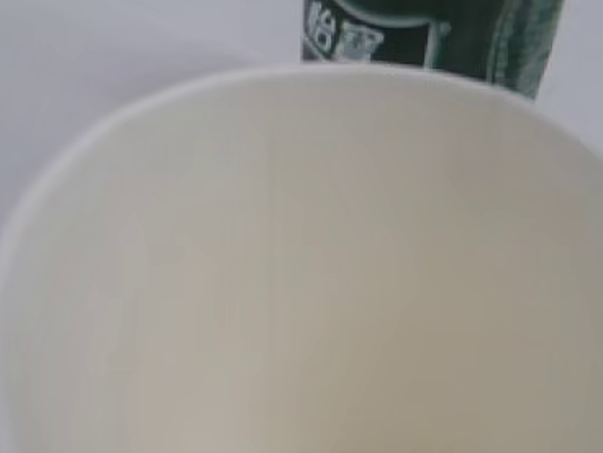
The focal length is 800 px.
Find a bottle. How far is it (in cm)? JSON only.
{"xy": [466, 4], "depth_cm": 16.6}
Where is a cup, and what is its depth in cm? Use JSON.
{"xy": [356, 378], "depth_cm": 14.1}
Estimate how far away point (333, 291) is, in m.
0.13
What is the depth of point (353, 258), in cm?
12.2
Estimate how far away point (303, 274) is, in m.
0.12
